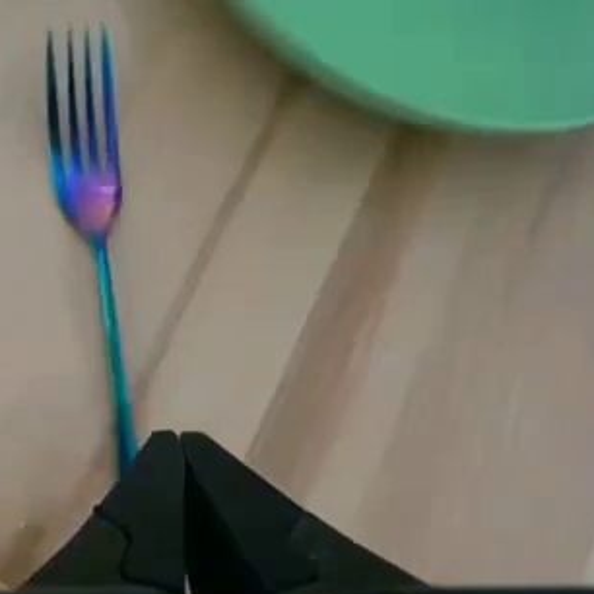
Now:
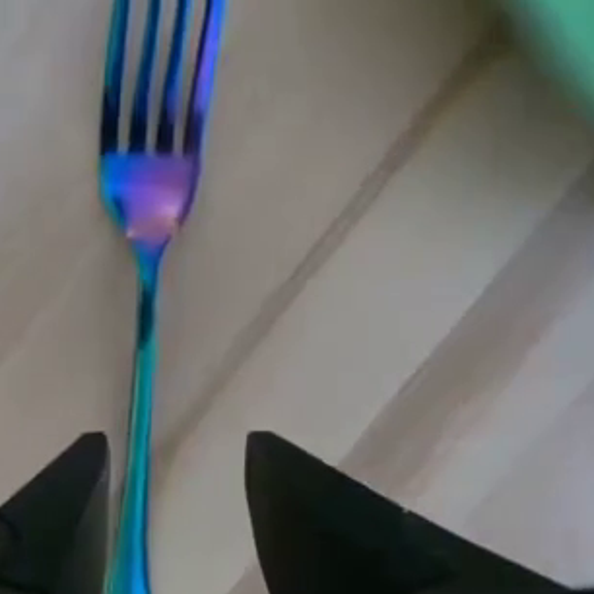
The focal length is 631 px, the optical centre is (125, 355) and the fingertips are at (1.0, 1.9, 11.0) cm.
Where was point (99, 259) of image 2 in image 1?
[62, 262]
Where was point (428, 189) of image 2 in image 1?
[275, 193]
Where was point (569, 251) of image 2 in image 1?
[386, 225]
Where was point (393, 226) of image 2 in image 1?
[258, 219]
